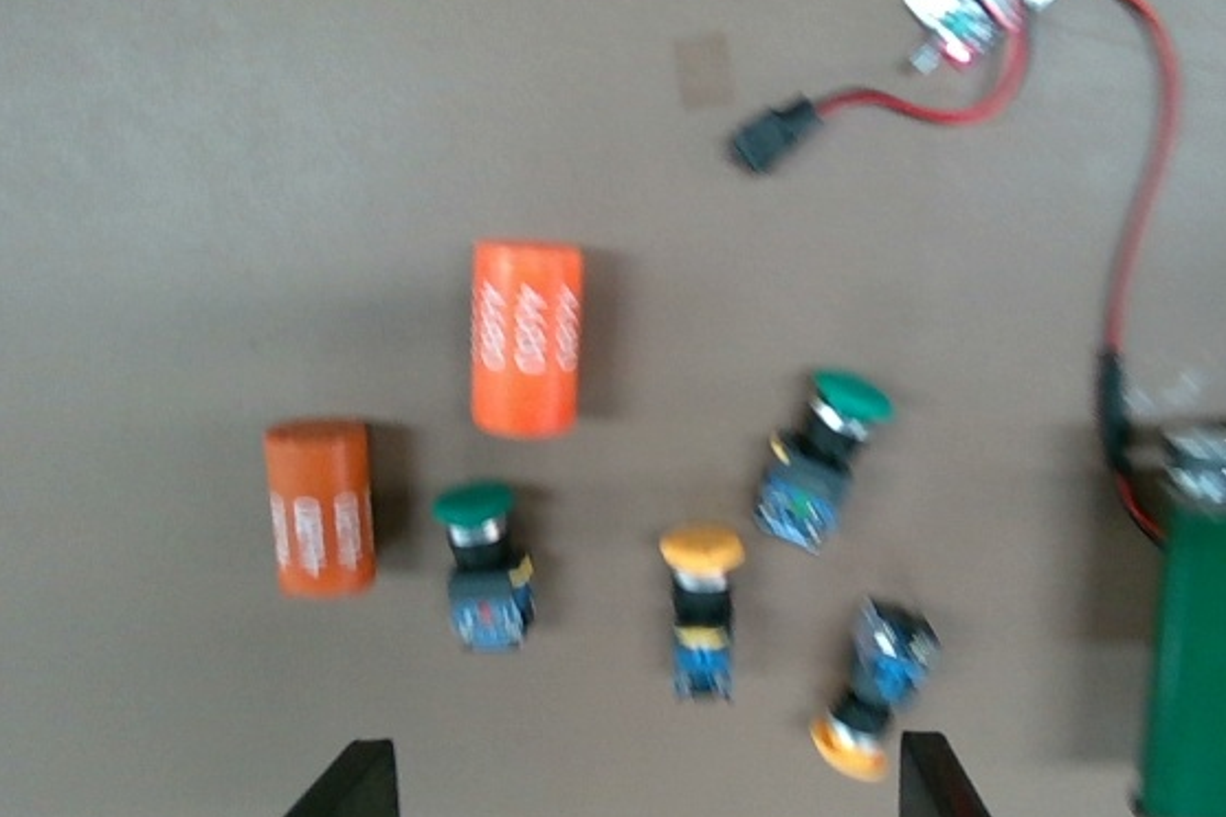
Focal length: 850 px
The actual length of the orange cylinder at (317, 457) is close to 84 millimeters.
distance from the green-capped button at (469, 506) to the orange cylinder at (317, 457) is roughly 71 millimeters
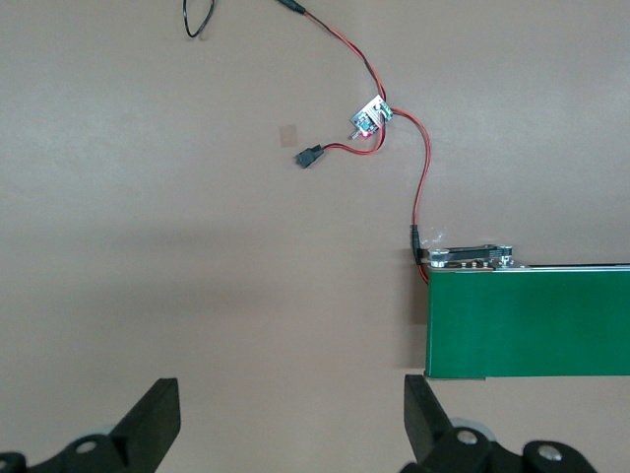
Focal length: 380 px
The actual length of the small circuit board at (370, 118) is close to 62 millimeters.
